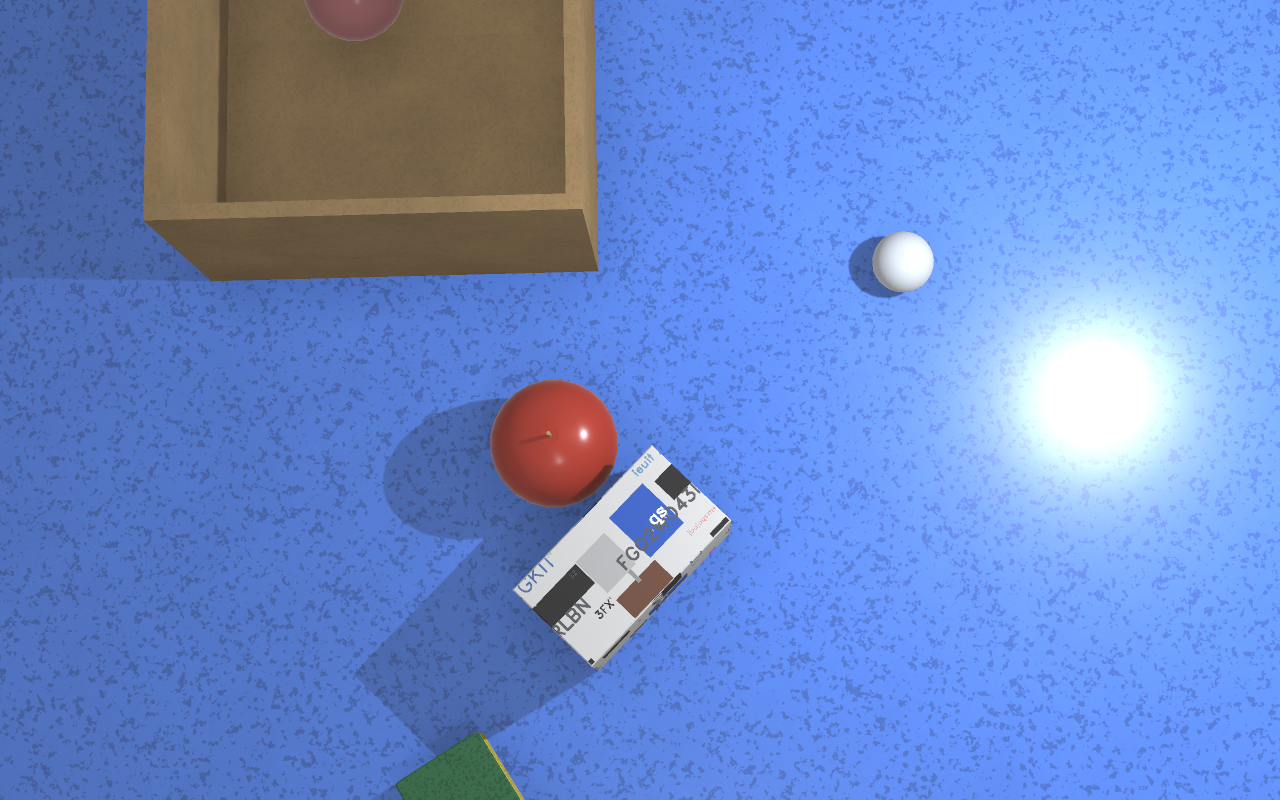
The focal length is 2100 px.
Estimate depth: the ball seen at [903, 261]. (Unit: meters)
1.35 m.
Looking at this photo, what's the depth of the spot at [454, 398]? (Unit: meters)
1.39 m.
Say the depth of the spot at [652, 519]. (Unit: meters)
1.29 m.
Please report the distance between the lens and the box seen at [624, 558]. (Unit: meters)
1.29 m.
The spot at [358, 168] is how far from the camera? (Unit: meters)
1.41 m.
